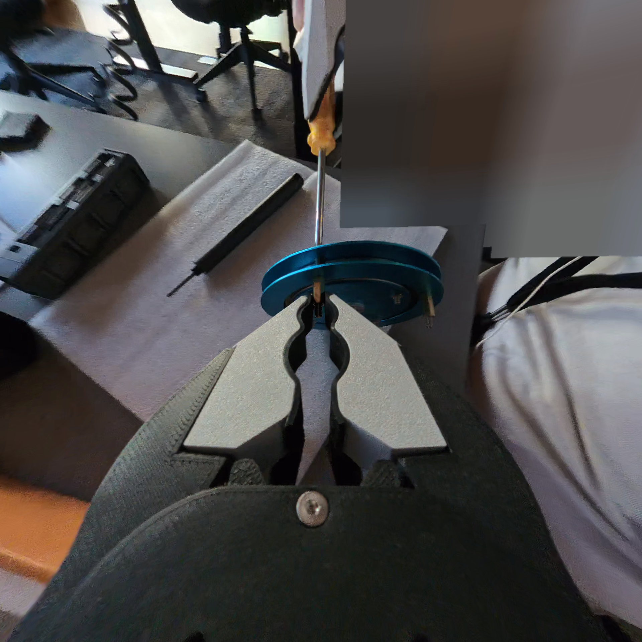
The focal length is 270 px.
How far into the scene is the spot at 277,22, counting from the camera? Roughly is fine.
Its depth is about 194 cm.
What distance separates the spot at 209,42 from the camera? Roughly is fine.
187 cm or so.
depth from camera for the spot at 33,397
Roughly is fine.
22 cm from the camera.
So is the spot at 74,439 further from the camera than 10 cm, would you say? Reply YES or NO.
YES
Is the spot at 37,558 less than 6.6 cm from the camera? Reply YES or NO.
NO
